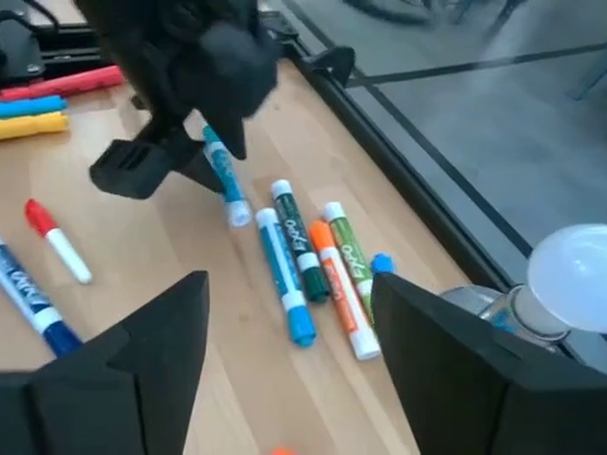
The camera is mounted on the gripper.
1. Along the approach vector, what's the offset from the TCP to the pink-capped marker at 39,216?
The approach depth from the fingertips to the pink-capped marker at 39,216 is about 20.3 centimetres.
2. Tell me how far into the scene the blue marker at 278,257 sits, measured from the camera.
Seen from the camera, the blue marker at 278,257 lies at a depth of 33.2 centimetres.
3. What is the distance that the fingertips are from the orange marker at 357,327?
The straight-line distance between the gripper tips and the orange marker at 357,327 is 21.9 centimetres.
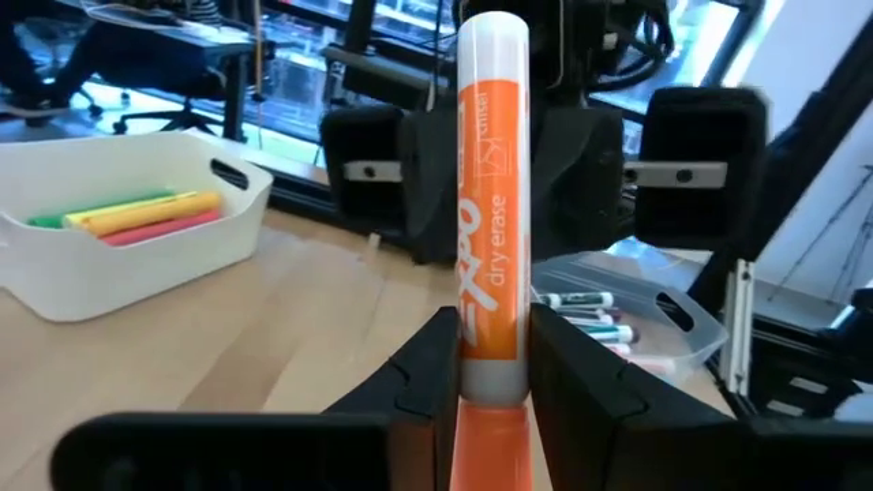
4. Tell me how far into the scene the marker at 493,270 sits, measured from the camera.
Seen from the camera, the marker at 493,270 lies at a depth of 9.7 centimetres.
